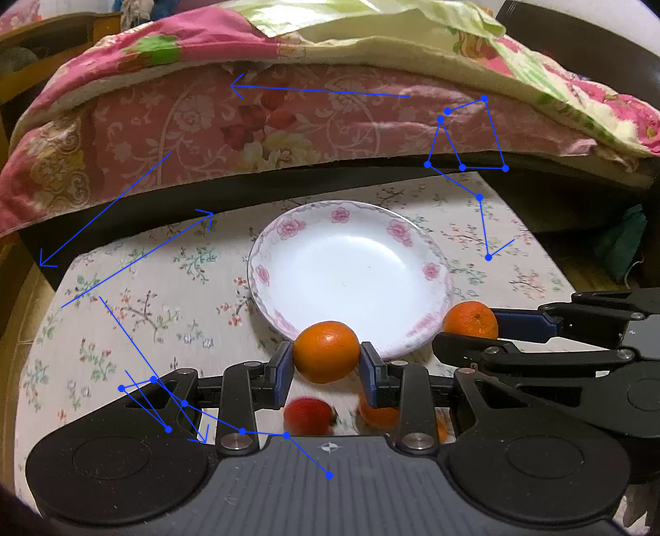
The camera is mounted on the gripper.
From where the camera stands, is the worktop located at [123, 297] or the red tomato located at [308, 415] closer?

Going with the red tomato.

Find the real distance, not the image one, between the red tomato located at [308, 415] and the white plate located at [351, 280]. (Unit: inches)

Straight line: 5.5 inches.

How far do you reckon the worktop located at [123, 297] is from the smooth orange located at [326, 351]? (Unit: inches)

The distance is about 9.2 inches.

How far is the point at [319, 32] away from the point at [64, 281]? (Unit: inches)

roughly 14.8 inches

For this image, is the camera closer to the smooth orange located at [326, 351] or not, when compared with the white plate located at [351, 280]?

Yes.

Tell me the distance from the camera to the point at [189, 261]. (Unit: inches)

Its depth is about 11.5 inches.

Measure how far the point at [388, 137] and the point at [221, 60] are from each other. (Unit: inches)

8.0 inches

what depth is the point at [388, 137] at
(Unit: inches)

Roughly 12.9 inches from the viewpoint.

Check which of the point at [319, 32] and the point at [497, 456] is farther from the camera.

The point at [319, 32] is further away.

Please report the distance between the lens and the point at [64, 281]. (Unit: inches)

The camera is 9.4 inches from the point at [64, 281].

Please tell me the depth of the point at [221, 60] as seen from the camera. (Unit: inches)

The camera is 8.9 inches from the point at [221, 60].

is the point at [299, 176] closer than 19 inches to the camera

Yes.

